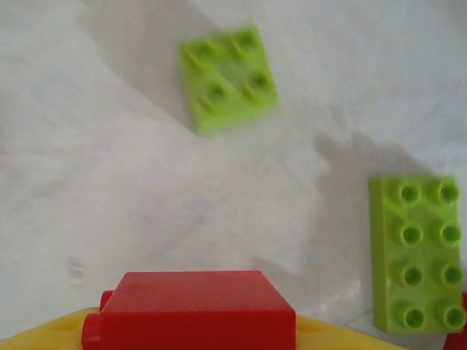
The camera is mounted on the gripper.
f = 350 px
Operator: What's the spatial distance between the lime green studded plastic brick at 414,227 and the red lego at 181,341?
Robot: 4.6 inches
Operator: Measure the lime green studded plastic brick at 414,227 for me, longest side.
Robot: 2.4 inches
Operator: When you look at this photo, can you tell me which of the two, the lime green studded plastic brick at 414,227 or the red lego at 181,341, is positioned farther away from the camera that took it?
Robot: the lime green studded plastic brick
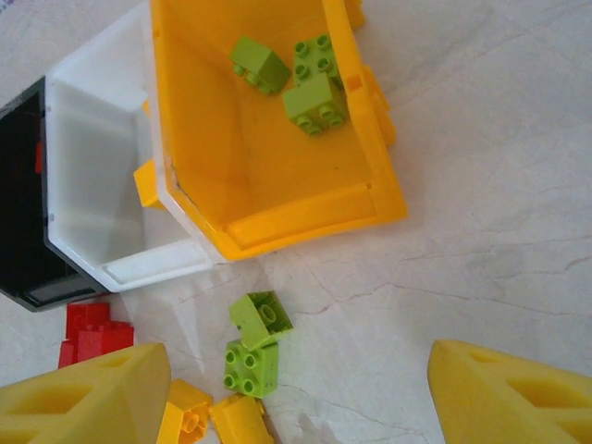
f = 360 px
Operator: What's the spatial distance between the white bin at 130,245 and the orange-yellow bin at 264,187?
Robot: 5.3 inches
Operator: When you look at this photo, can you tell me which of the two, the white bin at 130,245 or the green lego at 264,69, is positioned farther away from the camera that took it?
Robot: the white bin
